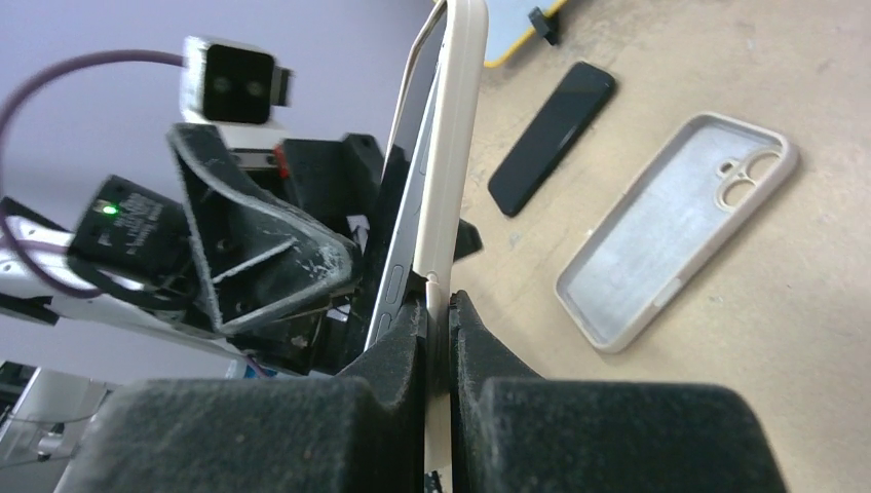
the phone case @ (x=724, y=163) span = 0.15 m
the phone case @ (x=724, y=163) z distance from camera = 0.25 m
